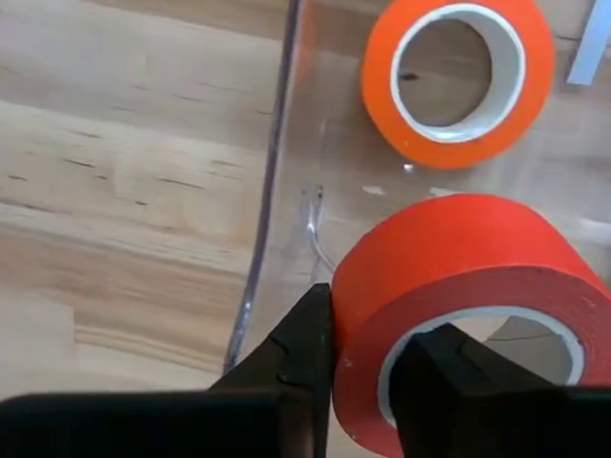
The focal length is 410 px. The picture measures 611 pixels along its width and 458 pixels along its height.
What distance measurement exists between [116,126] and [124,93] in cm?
1.5

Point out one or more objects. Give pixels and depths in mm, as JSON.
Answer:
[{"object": "red tape roll", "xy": [480, 305], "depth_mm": 75}, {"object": "orange tape roll", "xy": [455, 76], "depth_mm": 157}]

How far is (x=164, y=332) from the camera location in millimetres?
214

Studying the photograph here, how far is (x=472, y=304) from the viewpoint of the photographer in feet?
0.245

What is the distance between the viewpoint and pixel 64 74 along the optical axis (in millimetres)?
171

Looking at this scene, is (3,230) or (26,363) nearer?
(3,230)

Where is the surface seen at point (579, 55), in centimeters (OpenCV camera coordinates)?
(10.5, -6.6, 15.2)

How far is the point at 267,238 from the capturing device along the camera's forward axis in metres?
0.191

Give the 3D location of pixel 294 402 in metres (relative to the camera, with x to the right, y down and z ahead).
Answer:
(-0.001, 0.018, 0.044)

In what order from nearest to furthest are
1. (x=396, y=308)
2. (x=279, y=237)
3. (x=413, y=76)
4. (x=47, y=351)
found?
(x=396, y=308)
(x=413, y=76)
(x=279, y=237)
(x=47, y=351)

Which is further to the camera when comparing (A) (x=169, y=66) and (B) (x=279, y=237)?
(B) (x=279, y=237)

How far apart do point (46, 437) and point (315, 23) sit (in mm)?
157

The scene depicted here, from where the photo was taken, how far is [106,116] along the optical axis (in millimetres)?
176

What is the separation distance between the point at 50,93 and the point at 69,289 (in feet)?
0.309

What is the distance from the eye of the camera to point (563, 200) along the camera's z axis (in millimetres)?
173

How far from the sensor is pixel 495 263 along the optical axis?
7.1 cm

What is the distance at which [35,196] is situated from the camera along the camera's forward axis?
19.2 cm
